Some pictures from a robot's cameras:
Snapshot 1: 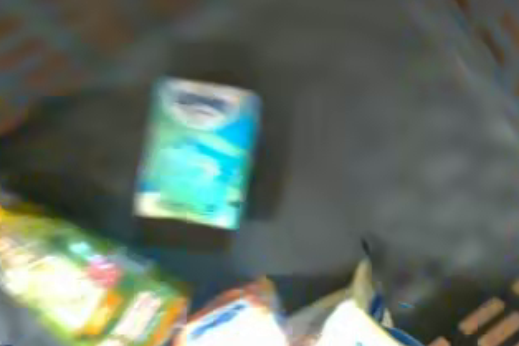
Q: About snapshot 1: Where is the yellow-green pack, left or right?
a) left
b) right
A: a
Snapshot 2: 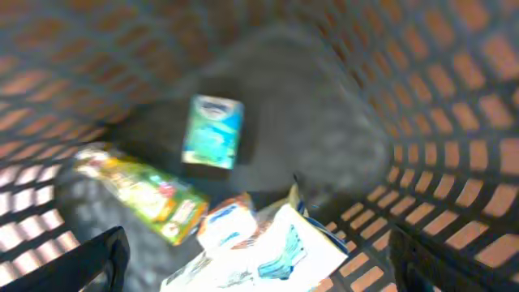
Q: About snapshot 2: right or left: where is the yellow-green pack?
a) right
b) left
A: b
